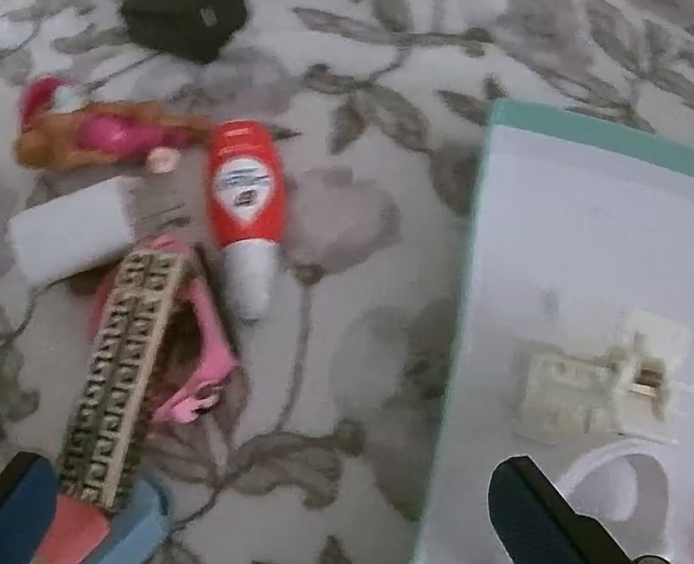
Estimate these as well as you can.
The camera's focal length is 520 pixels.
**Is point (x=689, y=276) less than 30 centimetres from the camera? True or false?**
True

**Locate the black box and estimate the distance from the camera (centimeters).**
(x=187, y=17), 20.6 centimetres

